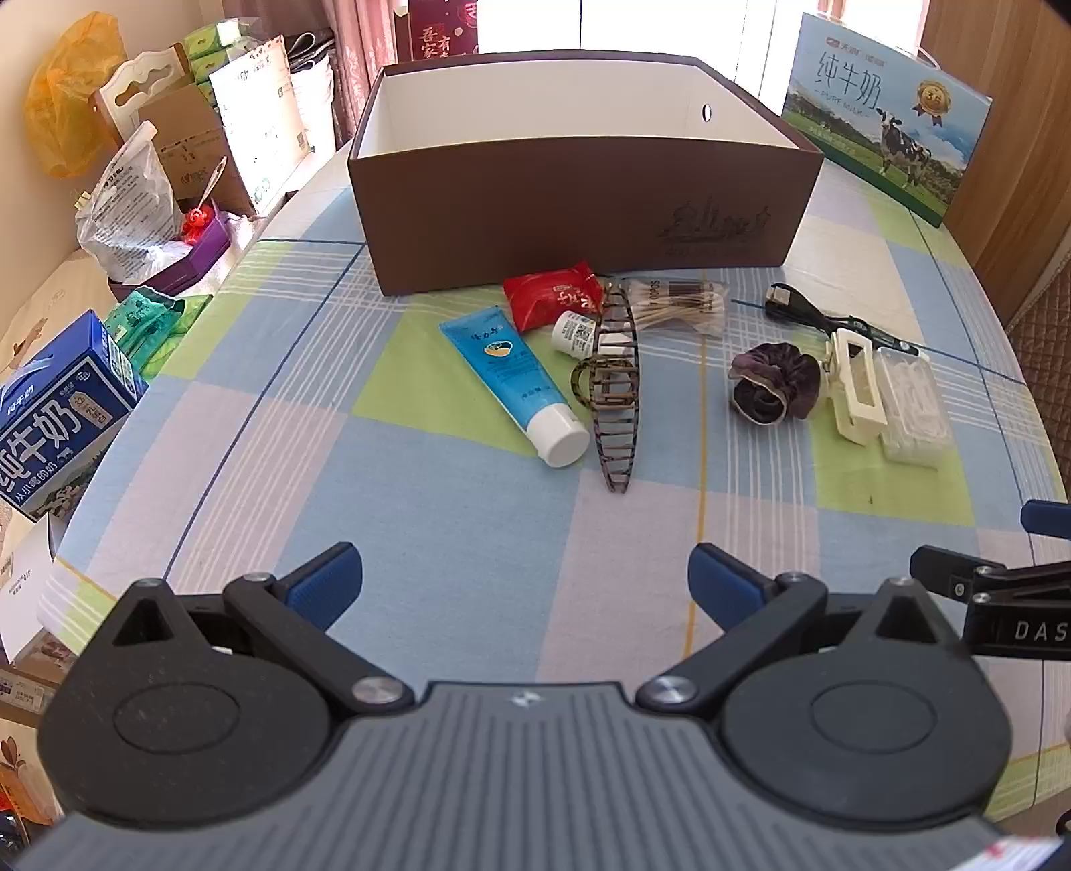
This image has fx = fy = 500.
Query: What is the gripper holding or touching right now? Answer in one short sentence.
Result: The gripper isn't holding anything; its jaws are open and empty.
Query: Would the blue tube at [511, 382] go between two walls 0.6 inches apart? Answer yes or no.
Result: no
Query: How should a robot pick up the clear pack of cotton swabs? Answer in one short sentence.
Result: Grip it gently around the middle so the thin sticks inside don't bend or snap.
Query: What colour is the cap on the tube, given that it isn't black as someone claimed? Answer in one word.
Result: White
